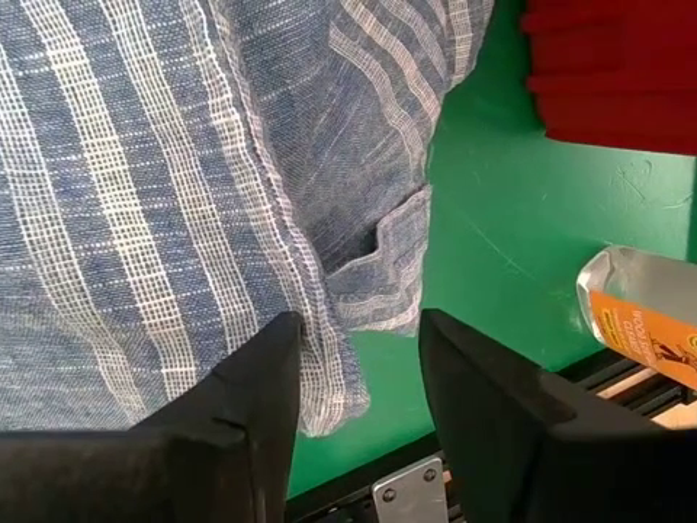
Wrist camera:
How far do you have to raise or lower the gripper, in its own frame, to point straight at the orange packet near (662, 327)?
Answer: down by 0.083m
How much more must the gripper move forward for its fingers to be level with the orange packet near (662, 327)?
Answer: about 0.160m
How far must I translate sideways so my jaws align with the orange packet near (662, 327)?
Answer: right by 0.206m
